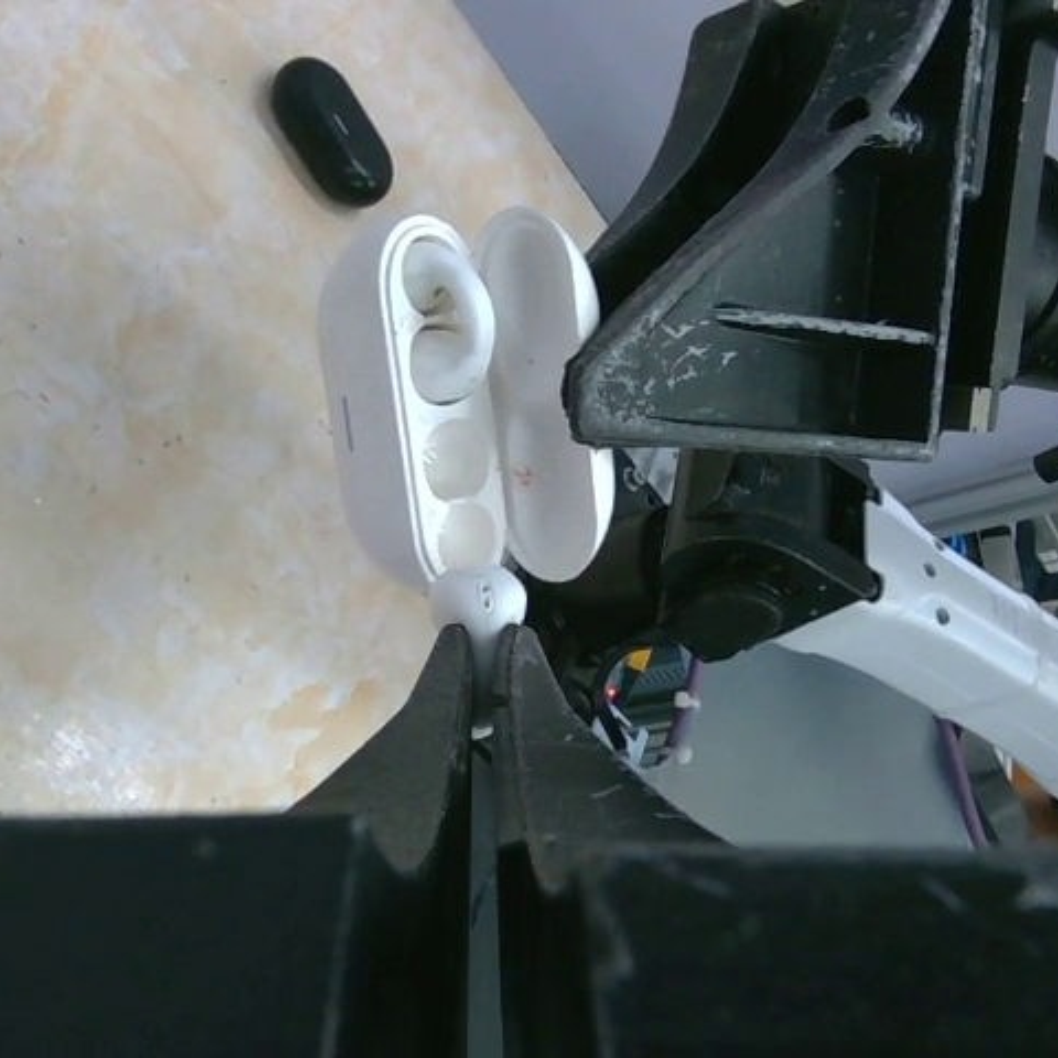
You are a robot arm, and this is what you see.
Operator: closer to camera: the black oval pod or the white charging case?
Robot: white charging case
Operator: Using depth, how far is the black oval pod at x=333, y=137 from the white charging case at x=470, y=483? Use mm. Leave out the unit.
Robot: 293
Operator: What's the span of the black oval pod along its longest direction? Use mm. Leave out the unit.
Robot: 65
